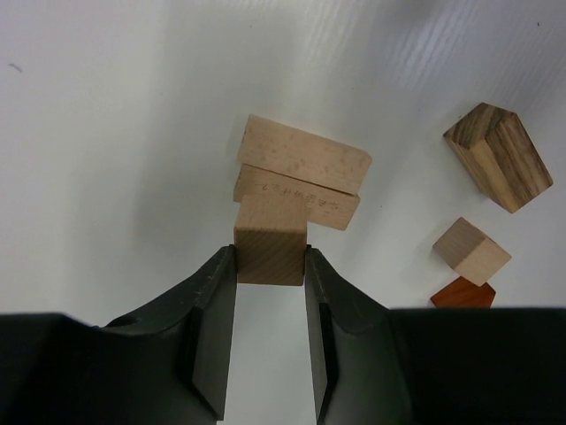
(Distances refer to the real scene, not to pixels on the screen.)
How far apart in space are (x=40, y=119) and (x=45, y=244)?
0.081 metres

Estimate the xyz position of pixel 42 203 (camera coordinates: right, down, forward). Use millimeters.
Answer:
(-146, -6, 206)

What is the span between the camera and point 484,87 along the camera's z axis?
203 mm

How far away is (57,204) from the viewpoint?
207mm

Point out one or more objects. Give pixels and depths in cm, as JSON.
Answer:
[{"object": "small tan wood block", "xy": [269, 240], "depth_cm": 14.1}, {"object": "reddish wedge", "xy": [462, 293], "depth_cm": 26.3}, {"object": "tan cube", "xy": [470, 251], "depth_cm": 22.5}, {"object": "striped brown brick", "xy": [499, 158], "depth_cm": 19.4}]

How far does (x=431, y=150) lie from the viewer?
0.218 metres

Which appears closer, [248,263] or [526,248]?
[248,263]

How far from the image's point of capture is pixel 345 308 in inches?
3.21

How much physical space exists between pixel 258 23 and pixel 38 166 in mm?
146

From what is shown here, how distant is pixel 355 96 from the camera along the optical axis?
19.7 centimetres

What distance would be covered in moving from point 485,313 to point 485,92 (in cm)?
21.4

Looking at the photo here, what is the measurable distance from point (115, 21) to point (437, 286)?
0.907ft

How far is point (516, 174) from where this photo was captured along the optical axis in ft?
0.657

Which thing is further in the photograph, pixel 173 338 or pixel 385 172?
pixel 385 172

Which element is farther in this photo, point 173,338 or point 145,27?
point 145,27

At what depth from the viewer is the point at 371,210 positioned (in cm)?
23.5

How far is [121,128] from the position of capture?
19.1cm

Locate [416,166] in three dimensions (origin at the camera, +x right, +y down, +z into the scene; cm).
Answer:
(8.4, -3.0, 22.3)
